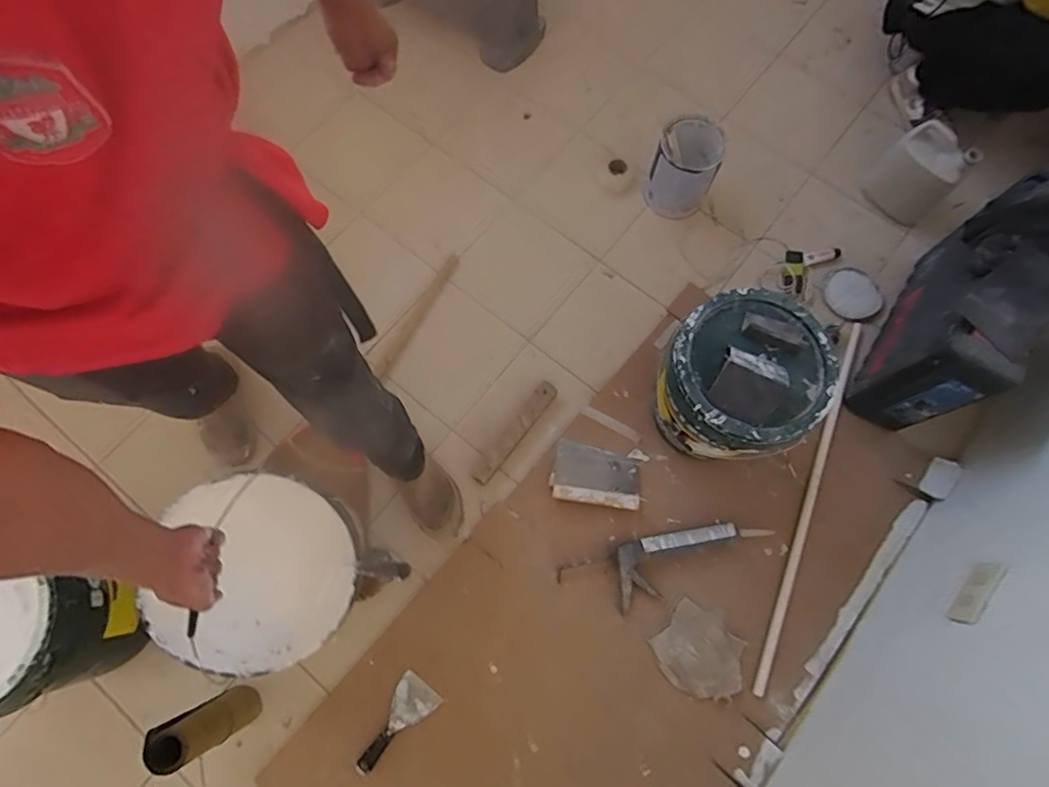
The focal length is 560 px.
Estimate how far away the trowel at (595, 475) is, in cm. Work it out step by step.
Edge pixels: (551, 468), (640, 483)
Real size across the view ≈ 21.6 cm
Apparent size = sqrt((640 - 551)^2 + (483 - 468)^2) = 90 px
Depth = focal length * real size / apparent size = 560 * 21.6 / 90 = 134.4 cm
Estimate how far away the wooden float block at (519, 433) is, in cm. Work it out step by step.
Edge pixels: (552, 384), (474, 480)
Real size across the view ≈ 30.4 cm
Apparent size = sqrt((552 - 474)^2 + (480 - 384)^2) = 124 px
Depth = focal length * real size / apparent size = 560 * 30.4 / 124 = 137.3 cm
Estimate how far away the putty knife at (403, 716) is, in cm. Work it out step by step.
Edge pixels: (434, 689), (355, 769)
Real size across the view ≈ 24.2 cm
Apparent size = sqrt((434 - 355)^2 + (769 - 689)^2) = 112 px
Depth = focal length * real size / apparent size = 560 * 24.2 / 112 = 121.0 cm
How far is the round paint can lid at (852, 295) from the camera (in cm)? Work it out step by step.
Edge pixels: (821, 295), (883, 295)
Real size across the view ≈ 16.4 cm
Apparent size = 883 - 821 = 62 px
Depth = focal length * real size / apparent size = 560 * 16.4 / 62 = 148.1 cm
